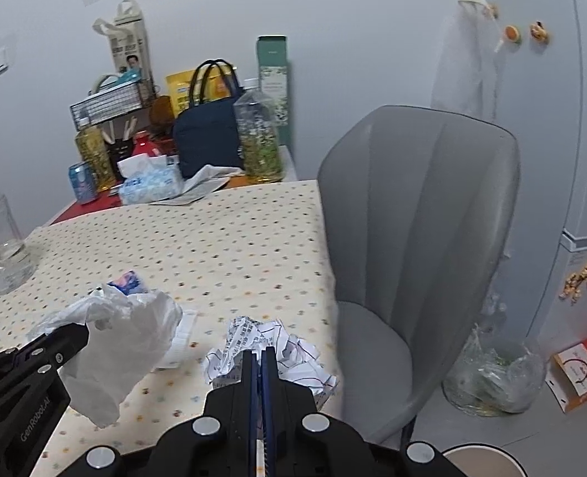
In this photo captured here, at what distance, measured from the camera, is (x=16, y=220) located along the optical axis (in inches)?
45.83

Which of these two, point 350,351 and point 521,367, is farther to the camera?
point 521,367

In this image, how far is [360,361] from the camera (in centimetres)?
65.7

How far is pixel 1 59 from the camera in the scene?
84.3 cm

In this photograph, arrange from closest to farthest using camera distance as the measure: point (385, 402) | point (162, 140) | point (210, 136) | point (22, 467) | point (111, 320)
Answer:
point (22, 467)
point (111, 320)
point (385, 402)
point (210, 136)
point (162, 140)

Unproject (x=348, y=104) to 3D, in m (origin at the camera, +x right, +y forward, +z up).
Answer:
(0.192, 1.085, 0.454)

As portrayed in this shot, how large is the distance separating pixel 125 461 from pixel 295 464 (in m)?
0.040

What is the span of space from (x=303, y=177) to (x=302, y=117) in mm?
215

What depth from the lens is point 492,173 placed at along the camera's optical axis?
18.18 inches

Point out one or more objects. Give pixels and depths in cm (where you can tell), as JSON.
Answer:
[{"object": "crumpled printed paper", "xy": [300, 368], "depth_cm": 14.1}, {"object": "grey chair", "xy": [419, 233], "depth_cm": 64.6}, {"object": "orange box", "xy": [583, 373]}, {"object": "clear plastic bag", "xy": [494, 373]}]

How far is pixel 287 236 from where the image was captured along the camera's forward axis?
1.717ft

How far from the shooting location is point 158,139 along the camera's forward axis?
0.999 meters

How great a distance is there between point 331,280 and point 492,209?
0.266 m

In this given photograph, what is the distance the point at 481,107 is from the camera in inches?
40.64

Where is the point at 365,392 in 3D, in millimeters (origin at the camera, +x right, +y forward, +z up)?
(143, 586, -286)

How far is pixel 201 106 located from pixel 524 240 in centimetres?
105.5

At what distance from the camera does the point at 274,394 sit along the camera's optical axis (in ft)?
0.304

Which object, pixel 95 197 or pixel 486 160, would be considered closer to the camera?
pixel 486 160
